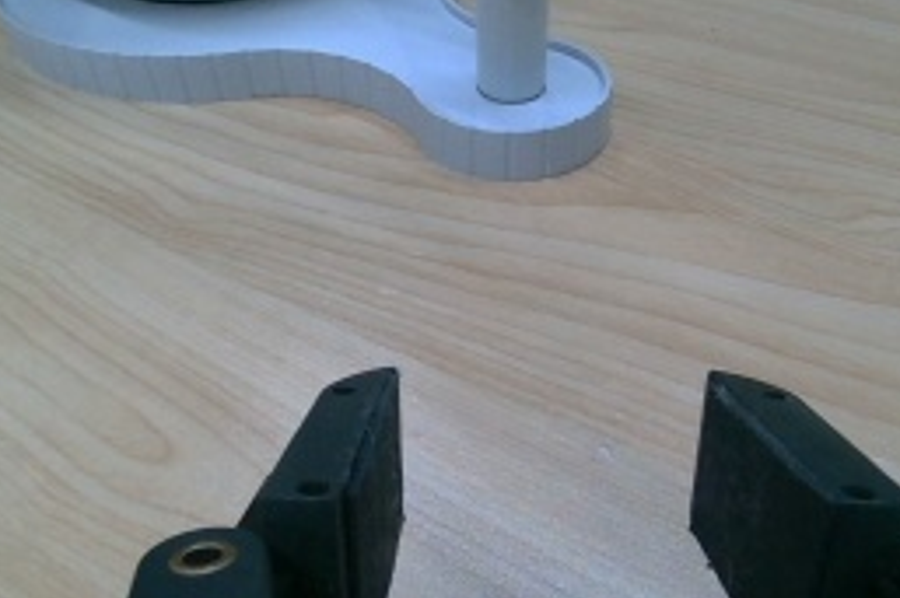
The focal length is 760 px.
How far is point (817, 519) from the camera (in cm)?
7.4
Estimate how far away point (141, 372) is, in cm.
16.5
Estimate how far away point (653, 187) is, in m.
0.21
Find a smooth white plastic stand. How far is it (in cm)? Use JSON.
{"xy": [379, 47], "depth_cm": 23.4}
